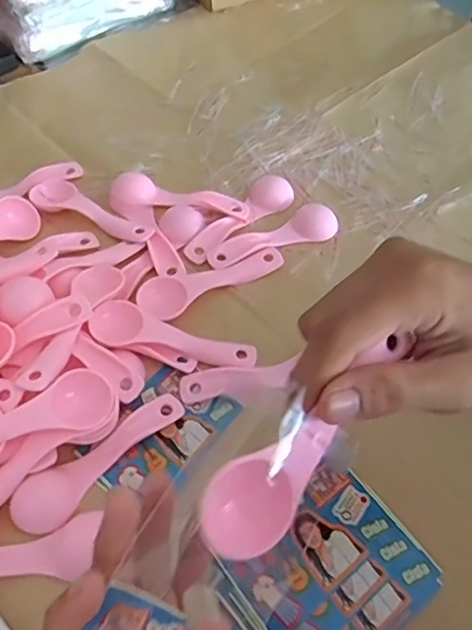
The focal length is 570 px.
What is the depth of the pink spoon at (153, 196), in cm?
45.6
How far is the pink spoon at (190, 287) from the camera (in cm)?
41.3
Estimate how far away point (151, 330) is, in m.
0.378
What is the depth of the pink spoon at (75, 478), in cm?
34.3
